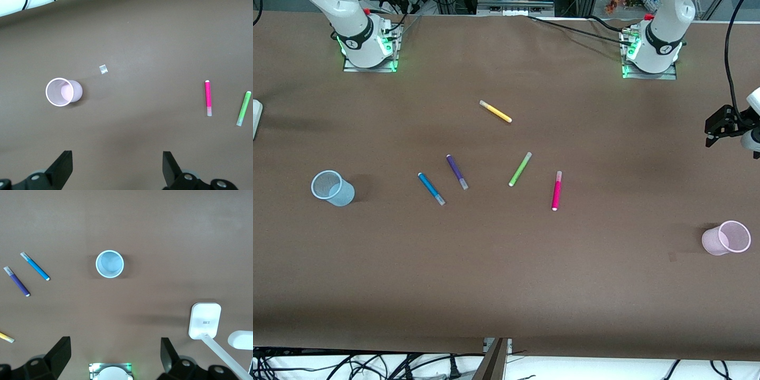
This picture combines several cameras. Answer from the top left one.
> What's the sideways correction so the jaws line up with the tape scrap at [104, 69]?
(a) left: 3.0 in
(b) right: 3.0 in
(a) left: 3.0 in
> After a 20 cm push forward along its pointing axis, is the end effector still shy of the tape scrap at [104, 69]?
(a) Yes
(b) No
(a) Yes
